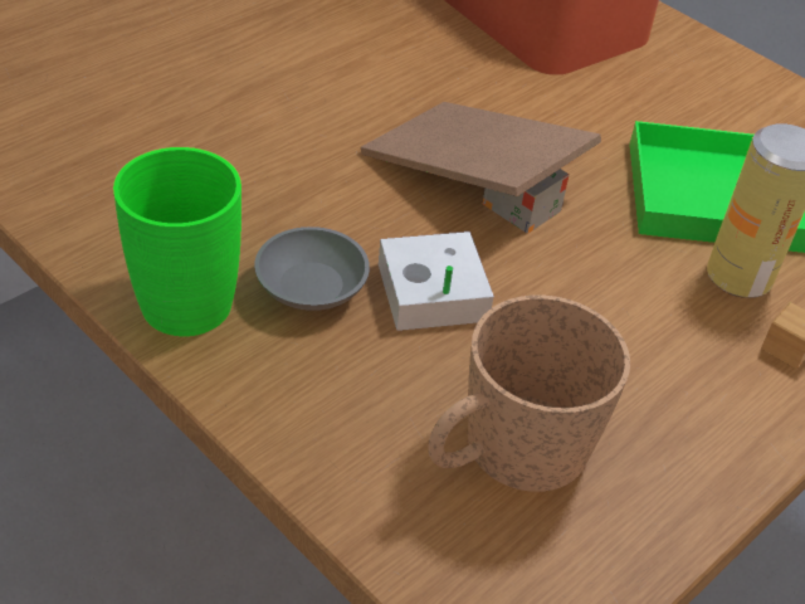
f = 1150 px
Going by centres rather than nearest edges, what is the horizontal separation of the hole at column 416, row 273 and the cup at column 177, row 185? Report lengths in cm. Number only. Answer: 16.9
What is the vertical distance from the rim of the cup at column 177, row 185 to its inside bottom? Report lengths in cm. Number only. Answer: 10.5
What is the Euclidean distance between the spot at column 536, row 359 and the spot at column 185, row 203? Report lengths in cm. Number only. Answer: 27.5
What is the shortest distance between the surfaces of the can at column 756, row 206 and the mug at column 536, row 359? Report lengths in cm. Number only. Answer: 17.8
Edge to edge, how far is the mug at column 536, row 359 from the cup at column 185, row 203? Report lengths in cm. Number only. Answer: 17.9
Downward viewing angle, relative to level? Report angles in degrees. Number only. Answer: 44
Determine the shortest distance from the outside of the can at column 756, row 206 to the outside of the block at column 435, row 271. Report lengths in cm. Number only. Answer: 18.7
